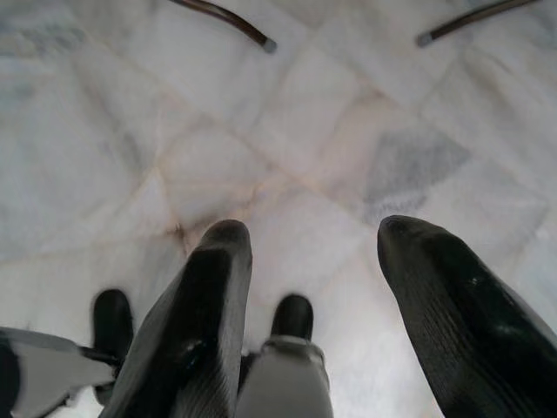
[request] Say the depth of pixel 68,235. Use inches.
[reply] Pixel 68,235 sits about 25.5 inches away.
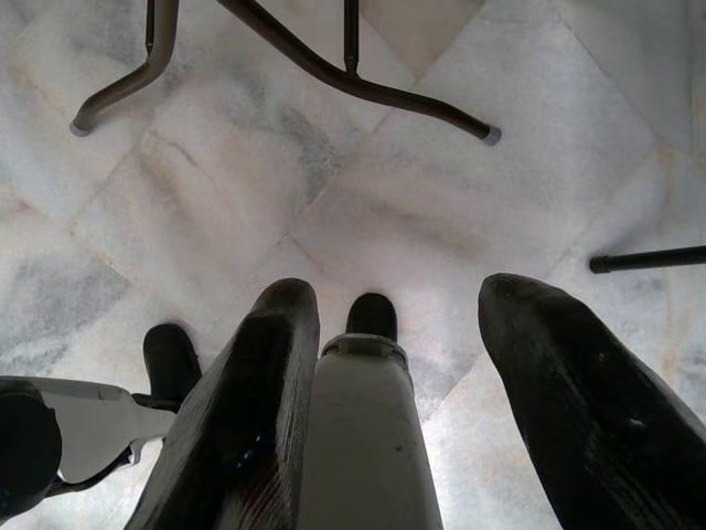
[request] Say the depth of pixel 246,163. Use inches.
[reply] Pixel 246,163 sits about 25.4 inches away.
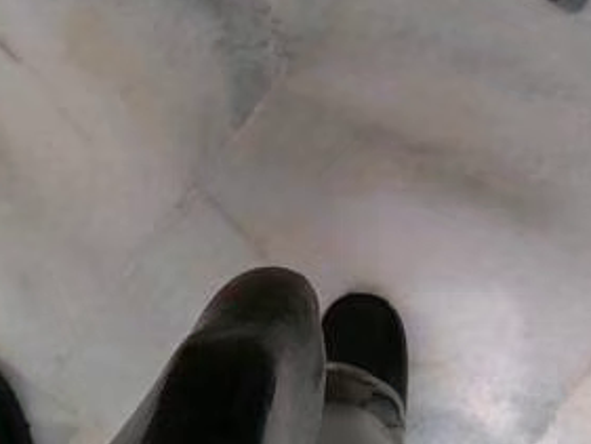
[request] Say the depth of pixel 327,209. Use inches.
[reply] Pixel 327,209 sits about 25.0 inches away.
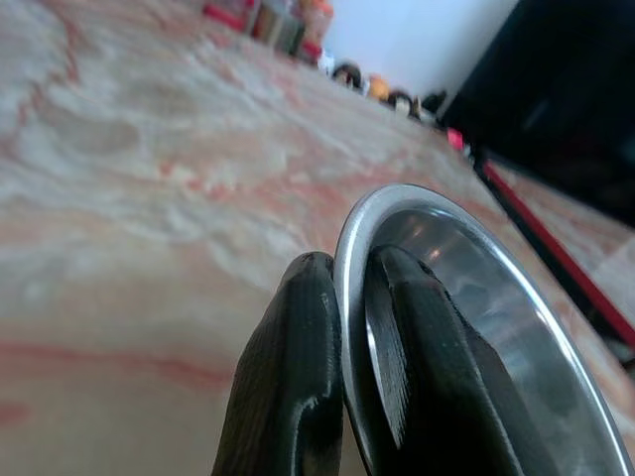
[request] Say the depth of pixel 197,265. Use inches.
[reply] Pixel 197,265 sits about 8.5 inches away.
